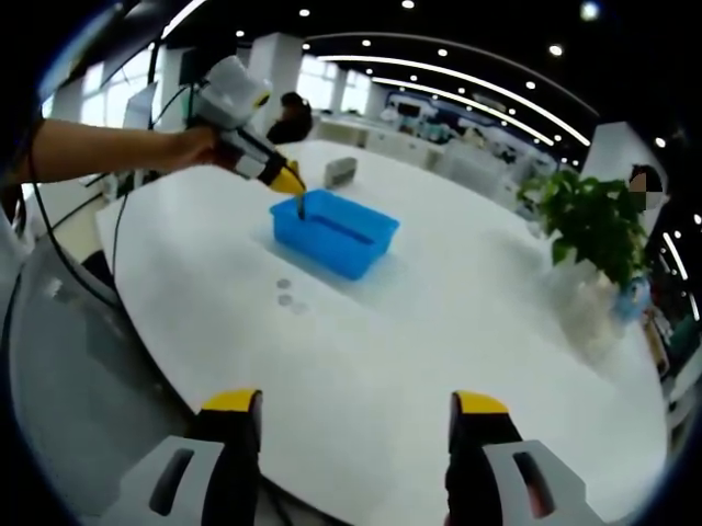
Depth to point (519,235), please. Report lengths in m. Approx. 0.637 m.
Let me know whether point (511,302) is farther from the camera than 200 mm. Yes.
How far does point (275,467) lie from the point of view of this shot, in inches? Approx. 5.2 in.
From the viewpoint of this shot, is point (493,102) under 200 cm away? No.
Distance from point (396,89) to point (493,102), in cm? Approx. 225.7 cm.
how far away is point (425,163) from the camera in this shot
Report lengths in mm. Approx. 2284 mm.
